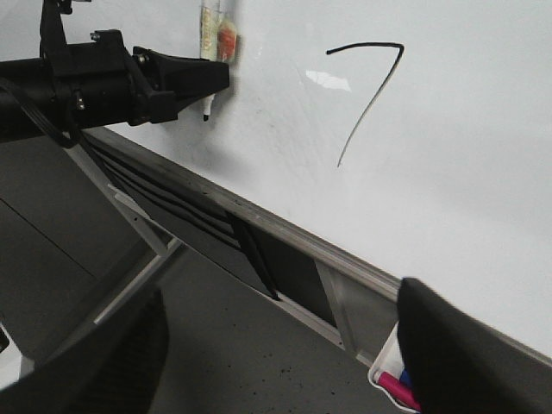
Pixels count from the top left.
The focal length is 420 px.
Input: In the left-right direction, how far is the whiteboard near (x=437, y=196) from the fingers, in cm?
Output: 11.2 cm to the right
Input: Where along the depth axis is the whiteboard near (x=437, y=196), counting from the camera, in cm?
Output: 29.4 cm
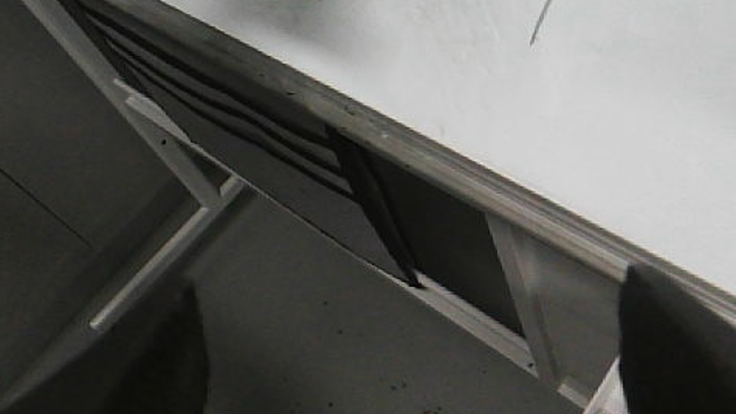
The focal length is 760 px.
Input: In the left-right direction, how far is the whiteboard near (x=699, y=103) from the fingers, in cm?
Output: 11.5 cm to the right
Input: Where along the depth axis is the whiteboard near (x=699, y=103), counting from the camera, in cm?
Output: 29.5 cm
